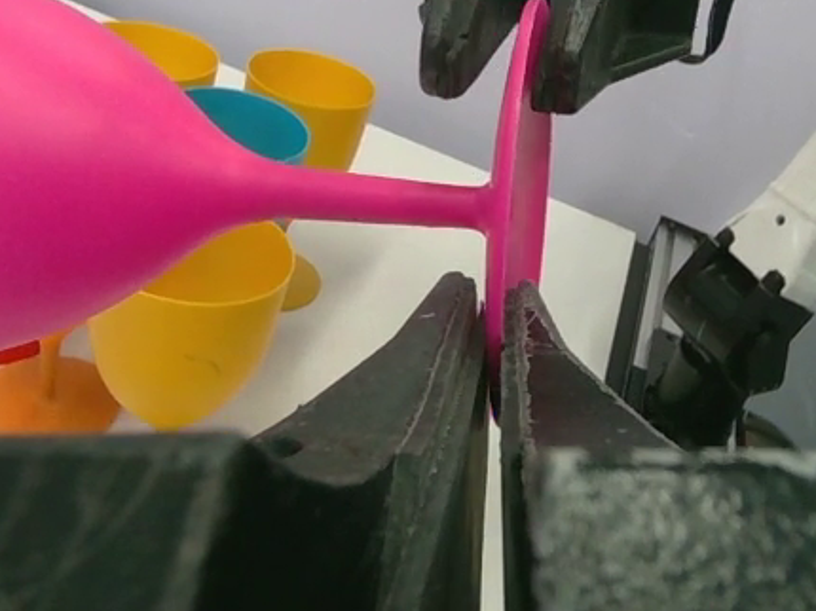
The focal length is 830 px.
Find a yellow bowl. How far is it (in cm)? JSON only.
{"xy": [185, 334], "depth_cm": 33.6}
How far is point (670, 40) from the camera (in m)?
0.213
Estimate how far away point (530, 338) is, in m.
0.108
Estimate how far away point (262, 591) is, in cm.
3.7
